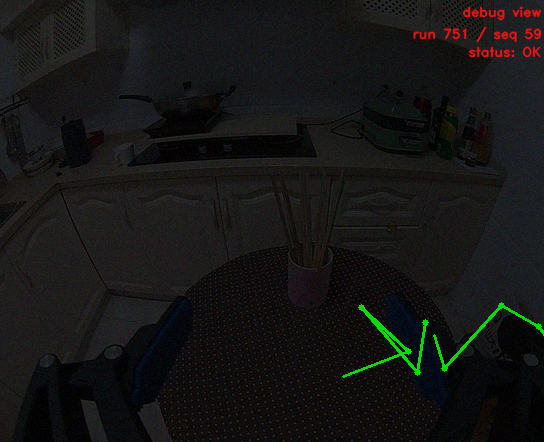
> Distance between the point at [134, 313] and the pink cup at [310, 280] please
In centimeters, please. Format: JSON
{"result_cm": 121.1}
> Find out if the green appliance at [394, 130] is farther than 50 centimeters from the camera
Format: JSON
{"result": true}
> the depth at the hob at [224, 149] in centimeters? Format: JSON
{"result_cm": 93.0}
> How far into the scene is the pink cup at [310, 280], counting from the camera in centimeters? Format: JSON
{"result_cm": 44.0}
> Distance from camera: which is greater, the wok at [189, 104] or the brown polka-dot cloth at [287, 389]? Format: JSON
{"result": "wok"}
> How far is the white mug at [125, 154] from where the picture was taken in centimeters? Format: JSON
{"result_cm": 92.4}
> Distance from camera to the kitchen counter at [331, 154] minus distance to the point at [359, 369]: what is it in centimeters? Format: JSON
{"result_cm": 56.8}
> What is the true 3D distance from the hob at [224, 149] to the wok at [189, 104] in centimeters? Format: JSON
{"result_cm": 24.1}
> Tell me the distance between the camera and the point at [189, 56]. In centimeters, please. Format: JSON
{"result_cm": 110.2}
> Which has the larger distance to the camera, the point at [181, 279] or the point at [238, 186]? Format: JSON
{"result": "point at [181, 279]"}
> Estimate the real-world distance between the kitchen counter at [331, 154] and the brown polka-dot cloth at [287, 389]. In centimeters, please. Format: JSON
{"result_cm": 79.9}
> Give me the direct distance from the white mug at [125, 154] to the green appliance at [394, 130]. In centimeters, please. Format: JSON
{"result_cm": 105.9}
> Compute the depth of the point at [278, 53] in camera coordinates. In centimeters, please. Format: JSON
{"result_cm": 109.8}
